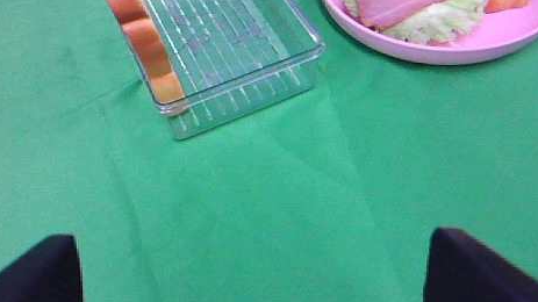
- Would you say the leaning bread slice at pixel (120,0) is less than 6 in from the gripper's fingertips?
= no
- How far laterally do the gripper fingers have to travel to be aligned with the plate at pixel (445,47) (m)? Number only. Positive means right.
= 0.164
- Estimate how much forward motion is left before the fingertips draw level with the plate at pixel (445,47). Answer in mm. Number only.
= 359
